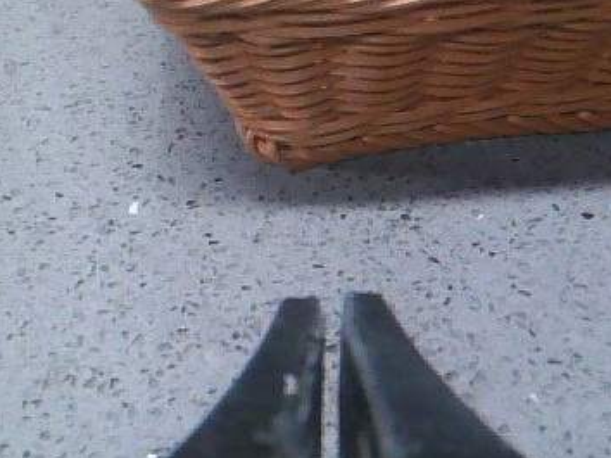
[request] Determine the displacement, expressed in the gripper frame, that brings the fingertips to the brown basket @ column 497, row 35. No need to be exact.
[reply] 39 millimetres to the right, 31 millimetres up, 84 millimetres forward.
